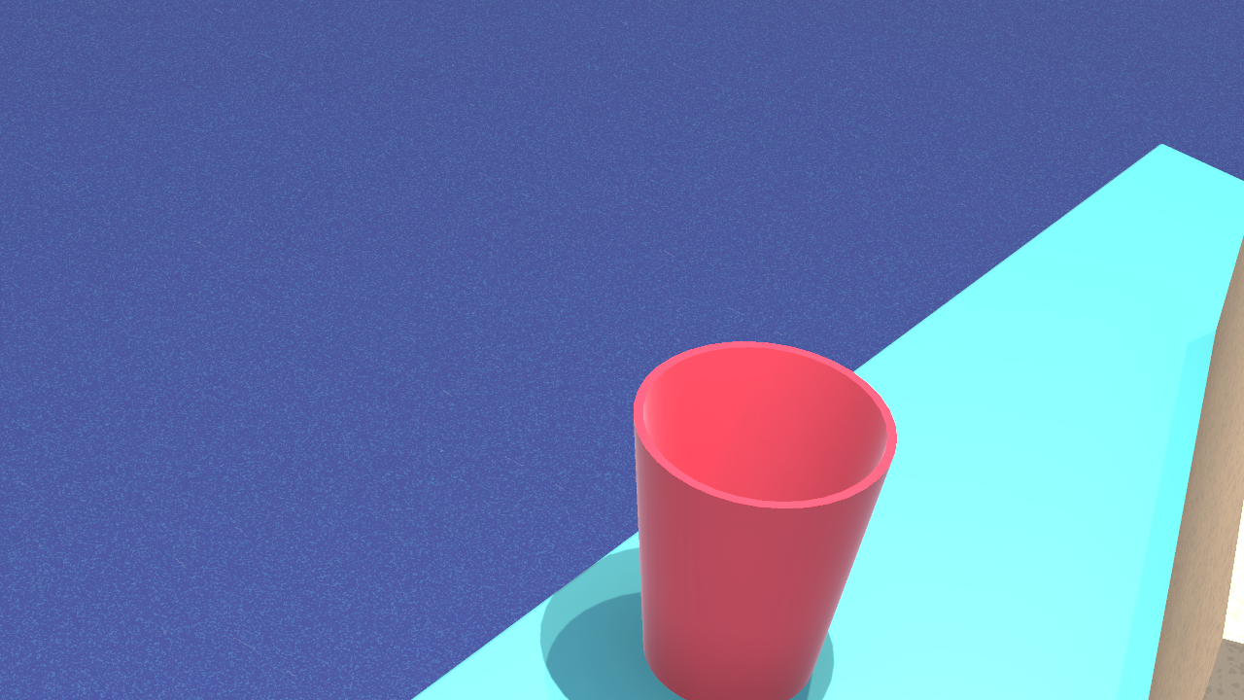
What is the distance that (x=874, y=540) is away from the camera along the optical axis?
85.3cm

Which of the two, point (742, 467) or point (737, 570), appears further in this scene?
point (742, 467)

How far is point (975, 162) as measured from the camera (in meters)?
2.827

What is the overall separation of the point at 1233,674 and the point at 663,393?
9.25 inches

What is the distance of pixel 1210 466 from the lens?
0.787 metres

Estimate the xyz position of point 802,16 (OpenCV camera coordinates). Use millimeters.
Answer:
(225, -417, 3069)

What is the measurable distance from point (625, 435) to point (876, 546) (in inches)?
60.00

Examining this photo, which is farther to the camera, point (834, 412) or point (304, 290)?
point (304, 290)

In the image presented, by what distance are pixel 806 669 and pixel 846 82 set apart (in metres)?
2.218

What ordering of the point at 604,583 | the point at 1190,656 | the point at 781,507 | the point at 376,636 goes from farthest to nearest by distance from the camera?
the point at 376,636 → the point at 604,583 → the point at 781,507 → the point at 1190,656

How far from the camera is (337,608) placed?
2.144 metres

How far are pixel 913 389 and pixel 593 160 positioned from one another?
185.3 centimetres

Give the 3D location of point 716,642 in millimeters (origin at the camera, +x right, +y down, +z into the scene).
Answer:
(29, 90, 758)

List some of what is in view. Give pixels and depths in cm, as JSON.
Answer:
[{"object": "cup", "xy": [742, 557], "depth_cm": 72.9}]

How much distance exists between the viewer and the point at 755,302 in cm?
256.7

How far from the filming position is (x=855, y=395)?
0.766m

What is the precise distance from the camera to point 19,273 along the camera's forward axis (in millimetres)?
2492

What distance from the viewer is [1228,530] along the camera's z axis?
2.101ft
